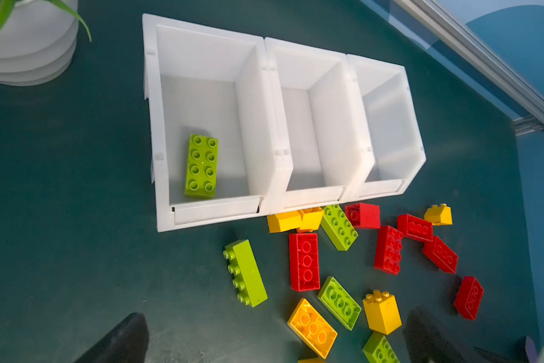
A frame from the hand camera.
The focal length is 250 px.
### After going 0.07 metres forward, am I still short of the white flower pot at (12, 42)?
Yes

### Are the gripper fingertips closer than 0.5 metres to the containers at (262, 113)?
Yes

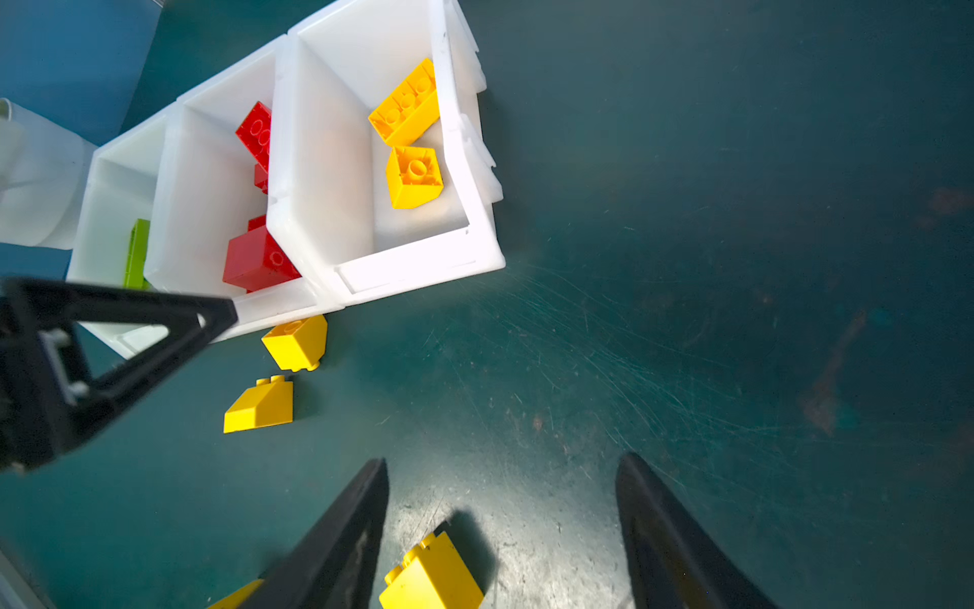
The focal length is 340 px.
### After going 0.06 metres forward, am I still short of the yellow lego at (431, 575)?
No

